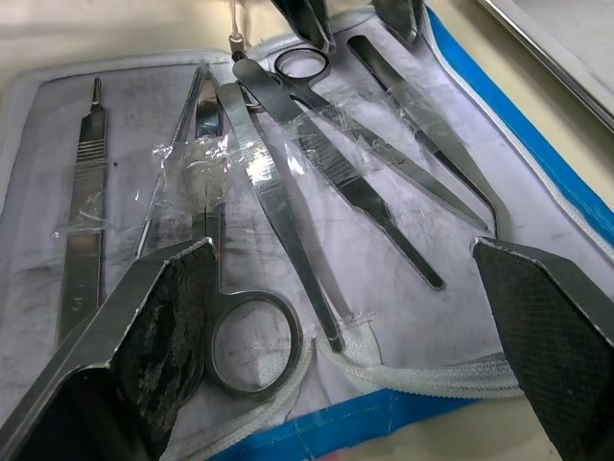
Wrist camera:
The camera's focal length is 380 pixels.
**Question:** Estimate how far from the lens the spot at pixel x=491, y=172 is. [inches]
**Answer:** 4.8 in.

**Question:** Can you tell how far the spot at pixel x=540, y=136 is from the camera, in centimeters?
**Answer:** 12.7 cm.

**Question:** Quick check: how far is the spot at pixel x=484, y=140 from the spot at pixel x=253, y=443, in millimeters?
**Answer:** 116 mm.

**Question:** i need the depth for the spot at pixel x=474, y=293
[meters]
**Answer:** 0.101 m.

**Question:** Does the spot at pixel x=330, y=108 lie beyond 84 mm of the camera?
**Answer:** Yep.

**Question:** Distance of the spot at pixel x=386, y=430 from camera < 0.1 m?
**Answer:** Yep.

